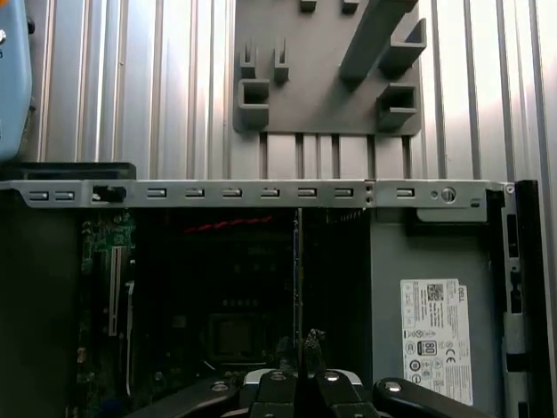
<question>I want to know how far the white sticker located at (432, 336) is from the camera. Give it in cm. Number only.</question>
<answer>21.9</answer>
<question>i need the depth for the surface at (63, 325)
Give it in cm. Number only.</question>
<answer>33.1</answer>
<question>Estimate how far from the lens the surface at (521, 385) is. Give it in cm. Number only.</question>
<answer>20.8</answer>
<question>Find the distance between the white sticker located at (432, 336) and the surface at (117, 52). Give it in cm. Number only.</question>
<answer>41.4</answer>
